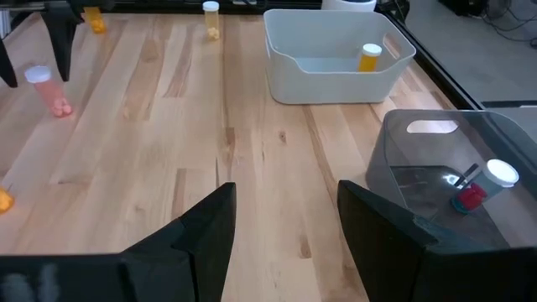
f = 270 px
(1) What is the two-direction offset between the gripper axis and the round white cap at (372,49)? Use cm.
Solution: right: 13.7 cm, up: 5.2 cm
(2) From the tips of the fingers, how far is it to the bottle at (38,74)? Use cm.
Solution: 35.2 cm
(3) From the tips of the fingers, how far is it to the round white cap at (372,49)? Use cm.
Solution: 34.5 cm
